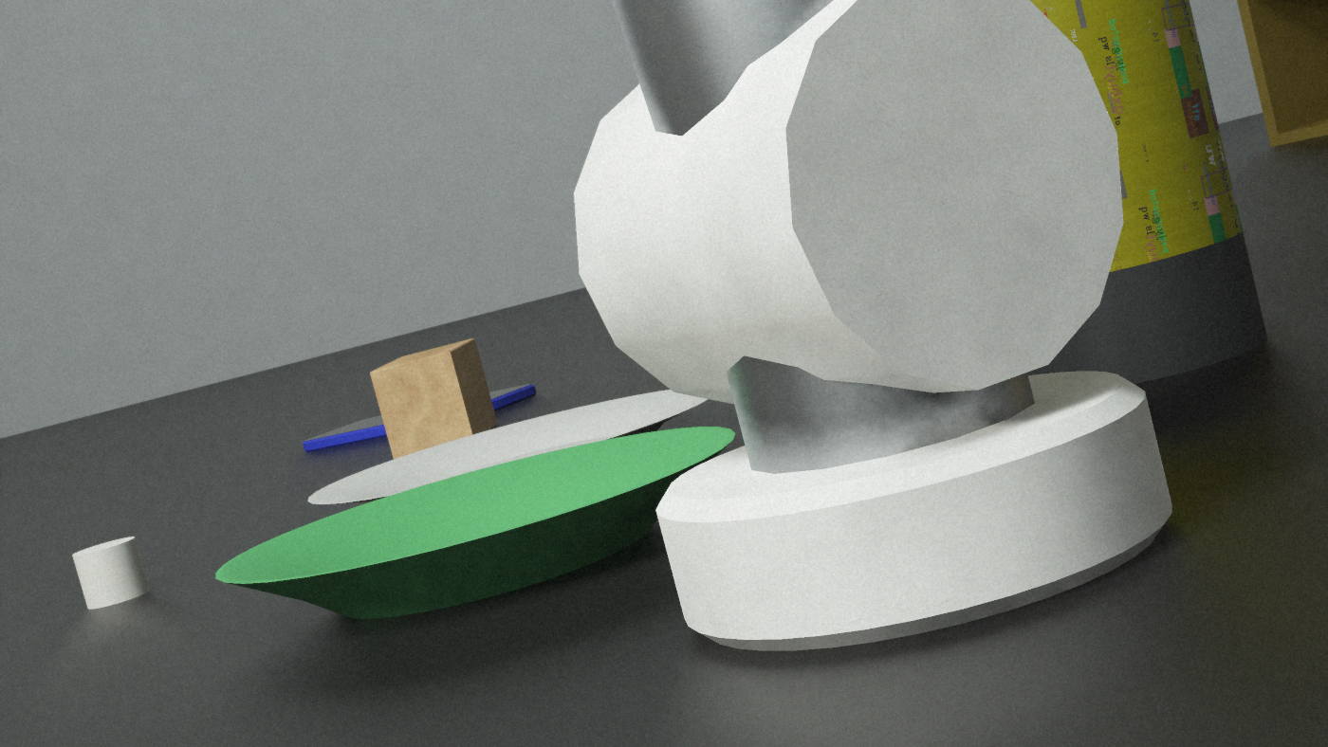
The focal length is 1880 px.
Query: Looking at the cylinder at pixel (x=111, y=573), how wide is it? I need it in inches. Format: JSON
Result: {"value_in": 1.0}
